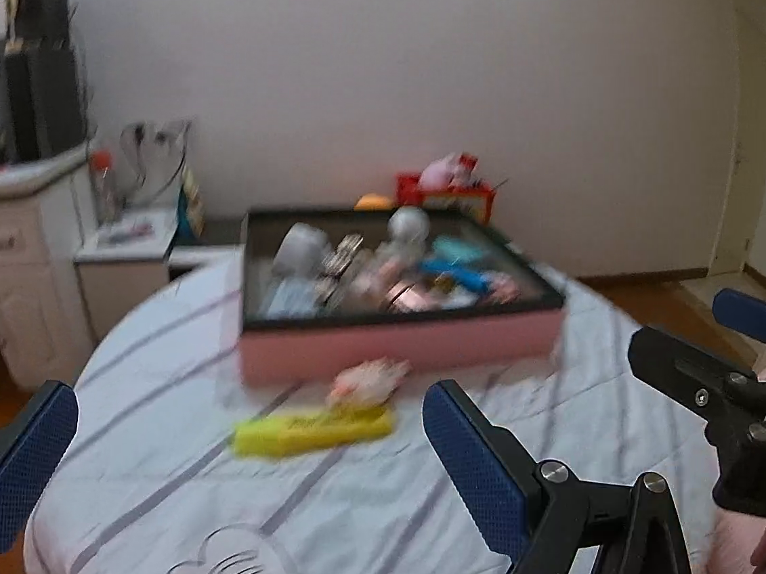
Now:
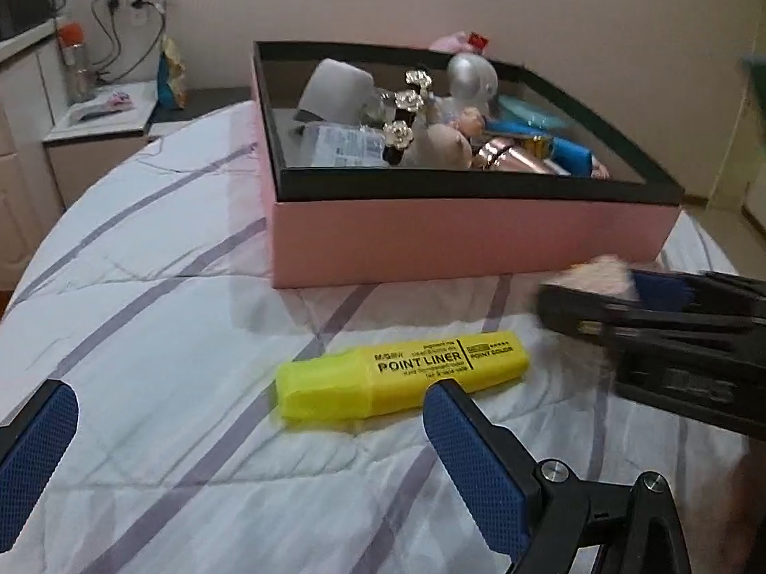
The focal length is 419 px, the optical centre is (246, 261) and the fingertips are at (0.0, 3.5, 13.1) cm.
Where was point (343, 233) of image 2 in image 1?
[285, 353]
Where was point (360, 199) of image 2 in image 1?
[299, 330]
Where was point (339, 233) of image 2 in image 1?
[283, 353]
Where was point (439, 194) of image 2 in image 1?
[356, 325]
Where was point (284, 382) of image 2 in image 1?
[236, 430]
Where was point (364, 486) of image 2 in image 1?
[278, 484]
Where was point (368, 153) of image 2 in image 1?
[308, 300]
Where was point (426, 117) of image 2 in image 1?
[357, 268]
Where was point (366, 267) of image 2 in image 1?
[301, 372]
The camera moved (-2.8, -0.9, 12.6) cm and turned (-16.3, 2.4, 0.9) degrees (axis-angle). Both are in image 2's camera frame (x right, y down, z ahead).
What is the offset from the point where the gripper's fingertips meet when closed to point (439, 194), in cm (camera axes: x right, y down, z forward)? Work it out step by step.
Match in image 1: (356, 325)
Lens distortion: too large to triangulate
Estimated depth ~ 15.6 cm
Right of the camera ~ 7.9 cm
Down from the camera ~ -2.7 cm
From the fingertips = (right, down, depth) - fingertips = (7.9, -2.7, 15.6) - (0.0, 3.5, 13.1) = (7.9, -6.2, 2.5) cm
Is that point where the fingertips would close? no
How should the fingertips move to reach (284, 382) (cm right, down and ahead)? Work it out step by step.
Match in image 1: (236, 430)
Lens distortion: too large to triangulate
Estimated depth ~ 13.2 cm
Right of the camera = (x - centre x) * depth / focal length = (284 - 246) * 13.2 / 419 = 1.2 cm
Down from the camera = (y - centre y) * depth / focal length = (382 - 261) * 13.2 / 419 = 3.8 cm
From the fingertips = (right, down, depth) - fingertips = (1.2, 3.8, 13.2) - (0.0, 3.5, 13.1) = (1.2, 0.3, 0.1) cm
Is that point where the fingertips would close? yes
